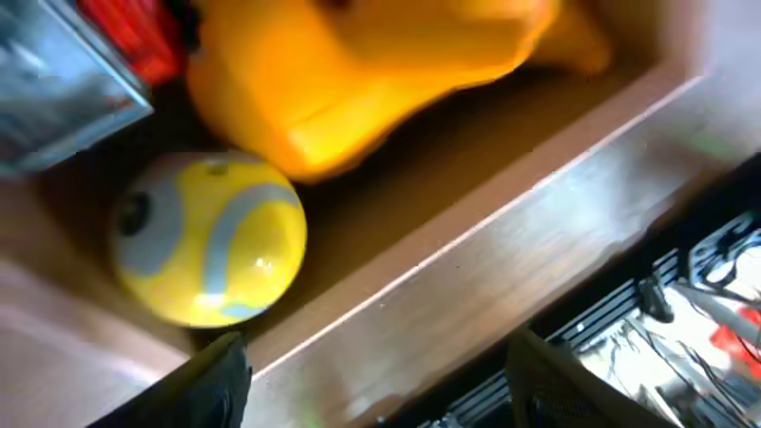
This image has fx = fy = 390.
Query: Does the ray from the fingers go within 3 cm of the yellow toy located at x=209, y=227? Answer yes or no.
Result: no
